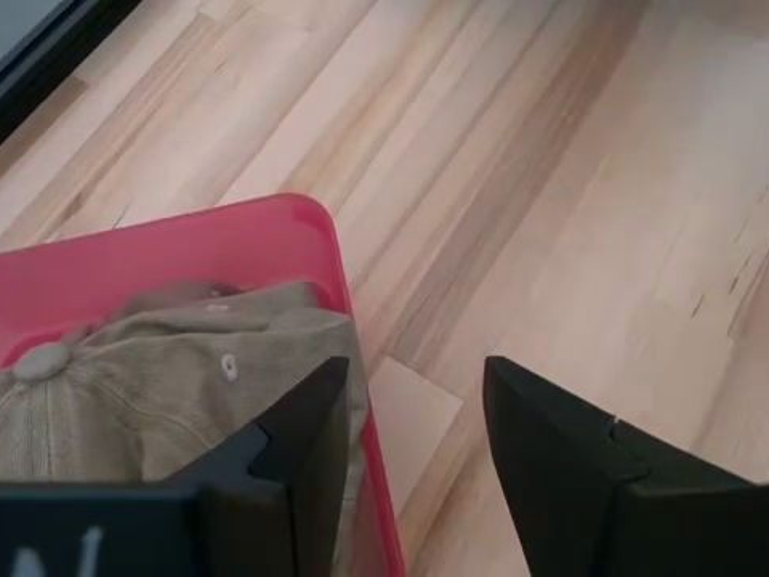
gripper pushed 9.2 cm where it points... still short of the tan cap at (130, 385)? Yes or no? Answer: no
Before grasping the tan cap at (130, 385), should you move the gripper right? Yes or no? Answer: no
